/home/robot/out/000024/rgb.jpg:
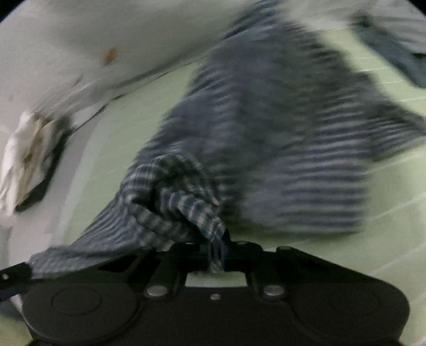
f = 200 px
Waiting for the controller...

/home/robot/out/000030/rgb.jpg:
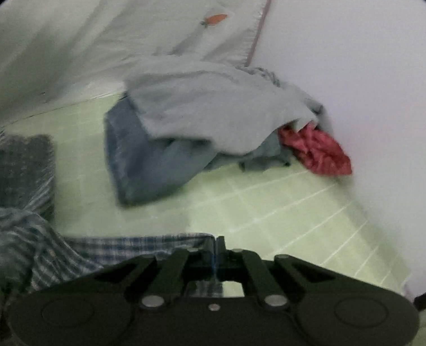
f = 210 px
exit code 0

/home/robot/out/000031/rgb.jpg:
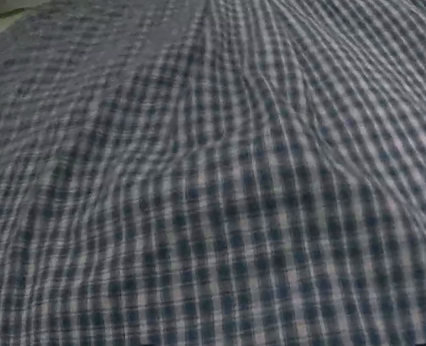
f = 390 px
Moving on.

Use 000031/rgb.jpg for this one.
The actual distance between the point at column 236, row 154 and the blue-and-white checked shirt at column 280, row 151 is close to 2 centimeters.
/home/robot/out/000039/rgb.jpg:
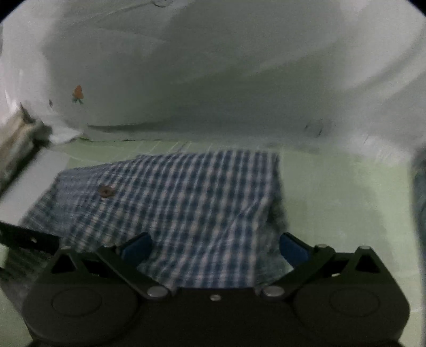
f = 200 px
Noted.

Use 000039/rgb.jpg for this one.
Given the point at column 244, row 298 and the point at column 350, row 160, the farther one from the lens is the point at column 350, row 160.
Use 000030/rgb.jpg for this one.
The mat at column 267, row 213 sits 24 centimeters from the camera.
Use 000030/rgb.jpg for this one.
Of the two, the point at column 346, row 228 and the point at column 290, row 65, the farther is the point at column 290, row 65.
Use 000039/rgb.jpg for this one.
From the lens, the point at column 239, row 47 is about 18 centimeters away.
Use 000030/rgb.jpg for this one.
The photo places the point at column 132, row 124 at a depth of 26 centimeters.
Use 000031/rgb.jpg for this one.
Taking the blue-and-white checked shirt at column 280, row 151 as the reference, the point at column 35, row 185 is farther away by 4 centimeters.
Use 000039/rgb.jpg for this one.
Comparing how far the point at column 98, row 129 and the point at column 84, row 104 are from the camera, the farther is the point at column 98, row 129.
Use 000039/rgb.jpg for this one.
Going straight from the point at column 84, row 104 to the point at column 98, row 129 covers 7 centimeters.
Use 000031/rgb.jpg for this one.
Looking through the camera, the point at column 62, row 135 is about 22 centimeters away.
